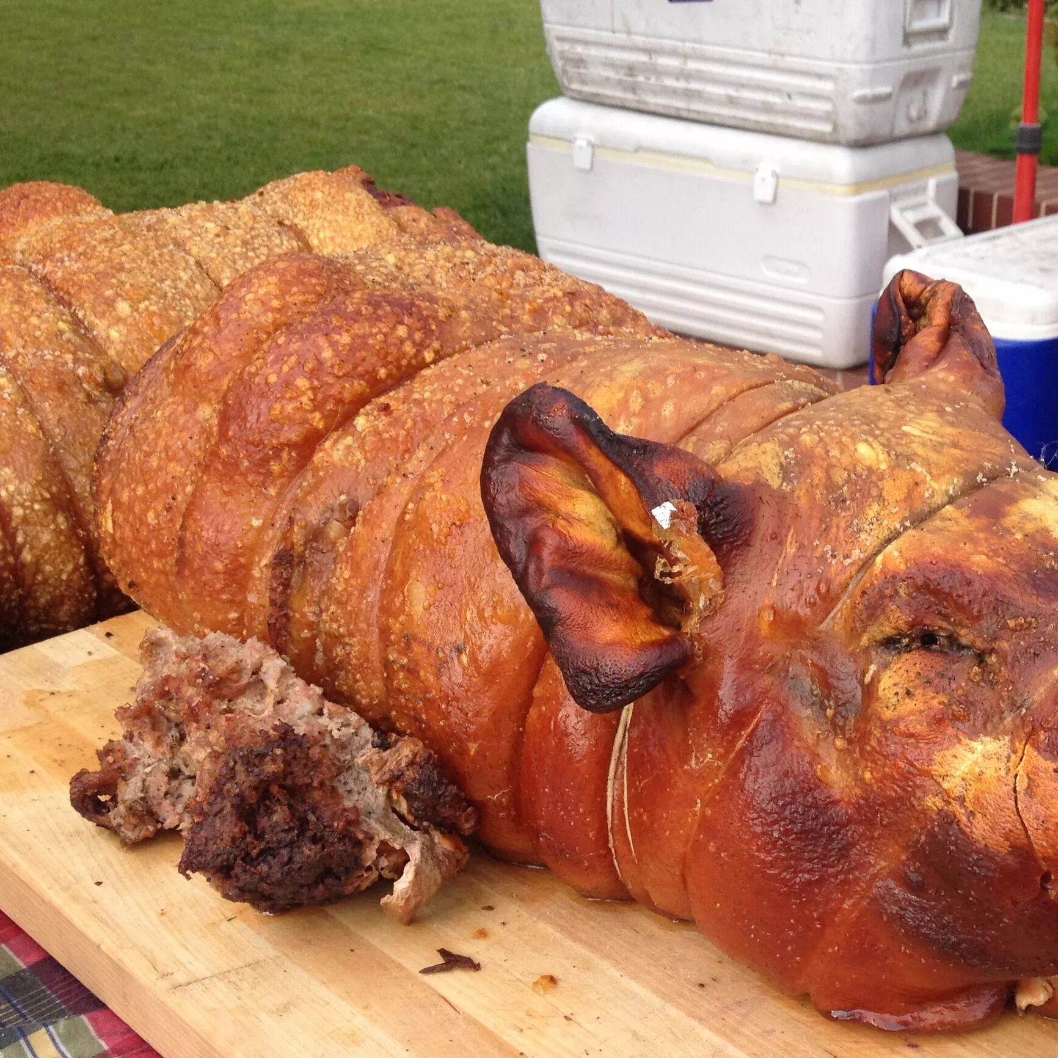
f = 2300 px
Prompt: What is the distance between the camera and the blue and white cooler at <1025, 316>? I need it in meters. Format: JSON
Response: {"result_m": 3.30}

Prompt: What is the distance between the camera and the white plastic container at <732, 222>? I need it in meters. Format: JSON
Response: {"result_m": 3.79}

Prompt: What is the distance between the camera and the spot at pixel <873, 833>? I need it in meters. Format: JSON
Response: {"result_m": 1.33}

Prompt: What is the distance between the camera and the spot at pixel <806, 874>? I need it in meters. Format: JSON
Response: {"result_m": 1.35}

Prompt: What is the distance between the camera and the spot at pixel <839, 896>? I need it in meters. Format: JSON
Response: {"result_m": 1.35}

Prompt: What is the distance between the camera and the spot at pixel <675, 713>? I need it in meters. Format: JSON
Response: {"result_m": 1.39}

